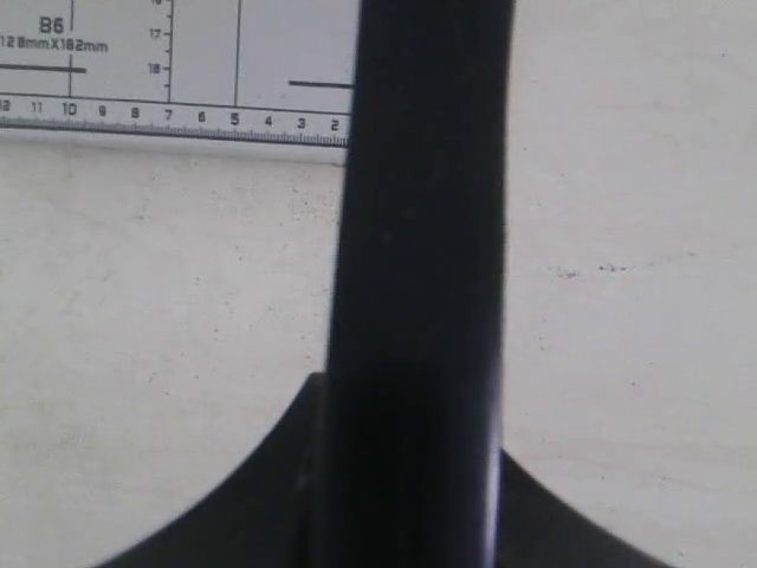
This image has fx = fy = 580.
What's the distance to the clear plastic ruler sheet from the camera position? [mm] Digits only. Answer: 174
